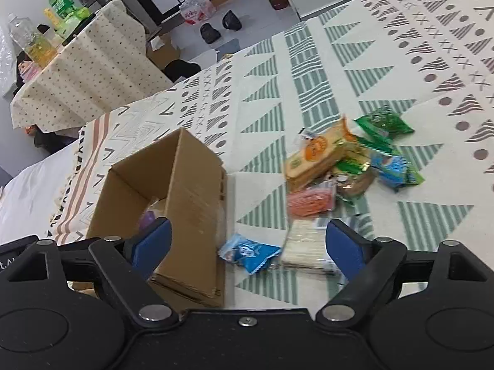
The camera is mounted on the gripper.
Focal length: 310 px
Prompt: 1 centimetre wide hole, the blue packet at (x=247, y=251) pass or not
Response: No

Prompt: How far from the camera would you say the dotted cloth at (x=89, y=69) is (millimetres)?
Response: Maybe 872 millimetres.

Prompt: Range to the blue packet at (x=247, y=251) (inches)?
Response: Close to 11.8 inches.

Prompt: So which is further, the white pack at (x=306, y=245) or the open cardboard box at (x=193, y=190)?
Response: The open cardboard box is further.

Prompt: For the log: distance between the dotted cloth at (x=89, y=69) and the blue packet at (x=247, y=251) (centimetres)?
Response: It comes to 83.7 centimetres.

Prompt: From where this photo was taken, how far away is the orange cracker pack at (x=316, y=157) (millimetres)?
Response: Looks like 328 millimetres.

